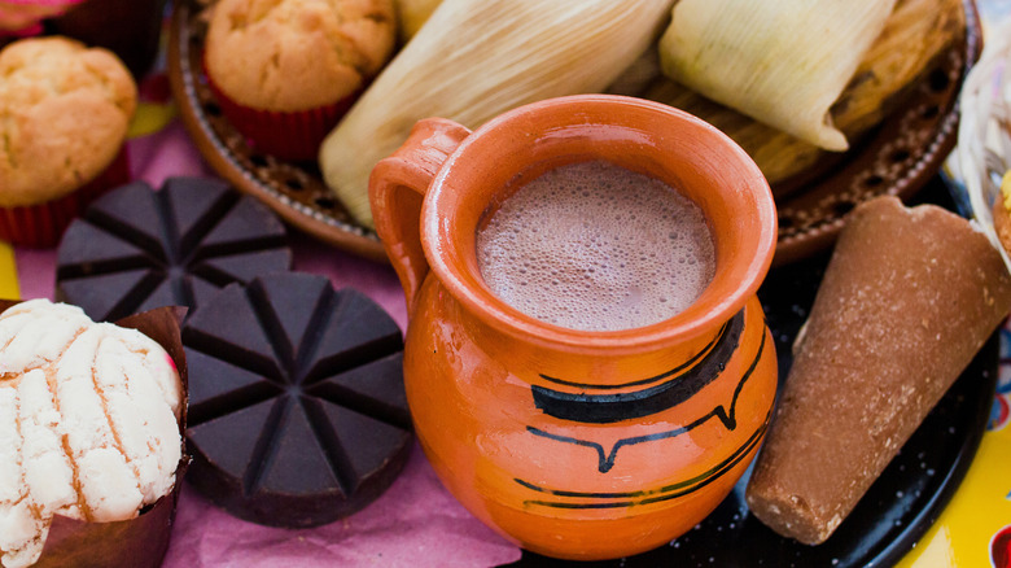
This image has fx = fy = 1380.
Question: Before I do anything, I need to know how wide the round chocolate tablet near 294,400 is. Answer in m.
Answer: 0.059 meters

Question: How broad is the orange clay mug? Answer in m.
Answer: 0.086 meters

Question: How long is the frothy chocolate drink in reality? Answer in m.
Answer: 0.056 meters

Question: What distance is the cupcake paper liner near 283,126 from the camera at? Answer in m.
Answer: 0.443 meters

